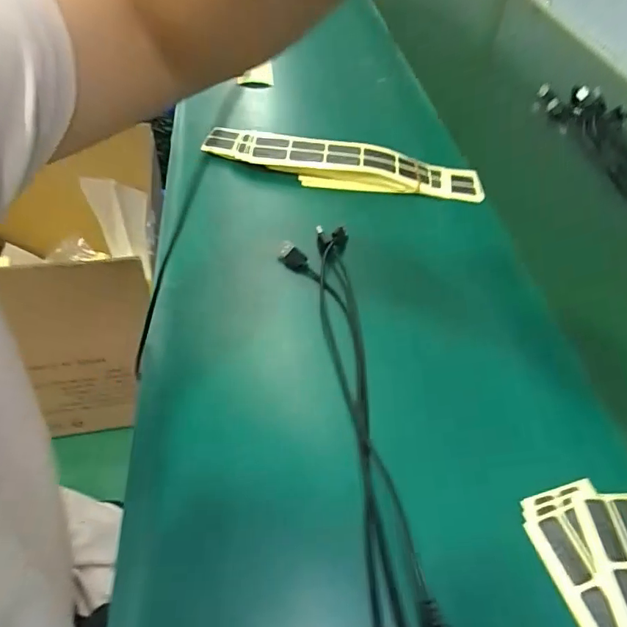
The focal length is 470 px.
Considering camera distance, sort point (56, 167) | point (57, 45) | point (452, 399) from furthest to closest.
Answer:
point (56, 167)
point (452, 399)
point (57, 45)

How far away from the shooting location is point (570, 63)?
3.686ft

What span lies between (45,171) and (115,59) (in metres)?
0.824

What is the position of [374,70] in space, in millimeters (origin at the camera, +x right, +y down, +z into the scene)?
(88, -353, 657)

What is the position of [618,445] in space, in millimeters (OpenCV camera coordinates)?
(252, 108, 387)

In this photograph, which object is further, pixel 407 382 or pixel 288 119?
pixel 288 119

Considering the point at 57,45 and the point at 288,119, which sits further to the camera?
the point at 288,119

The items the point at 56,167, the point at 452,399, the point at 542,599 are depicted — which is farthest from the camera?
the point at 56,167

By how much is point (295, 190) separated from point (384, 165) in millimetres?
100

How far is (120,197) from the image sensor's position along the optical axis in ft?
3.189

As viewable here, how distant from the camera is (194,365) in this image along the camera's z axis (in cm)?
38.9

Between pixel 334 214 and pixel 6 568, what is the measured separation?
0.378 meters

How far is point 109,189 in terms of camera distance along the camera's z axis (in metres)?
0.960

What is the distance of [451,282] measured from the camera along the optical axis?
43.7 centimetres

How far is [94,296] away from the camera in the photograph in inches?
29.20

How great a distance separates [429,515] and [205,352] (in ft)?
0.682

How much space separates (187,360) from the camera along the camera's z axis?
0.388 meters

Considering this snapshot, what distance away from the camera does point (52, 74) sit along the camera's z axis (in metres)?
0.182

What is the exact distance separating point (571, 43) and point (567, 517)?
1197 mm

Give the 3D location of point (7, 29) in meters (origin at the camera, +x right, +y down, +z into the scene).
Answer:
(-0.110, -0.103, 0.167)

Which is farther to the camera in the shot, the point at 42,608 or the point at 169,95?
the point at 169,95

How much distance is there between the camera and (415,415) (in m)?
0.414
